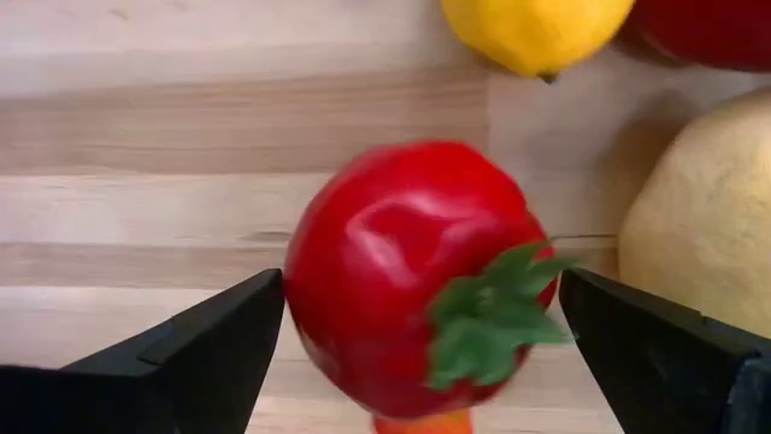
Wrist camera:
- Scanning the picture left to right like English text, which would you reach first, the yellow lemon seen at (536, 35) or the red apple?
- The yellow lemon
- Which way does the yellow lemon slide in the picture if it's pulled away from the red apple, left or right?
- Left
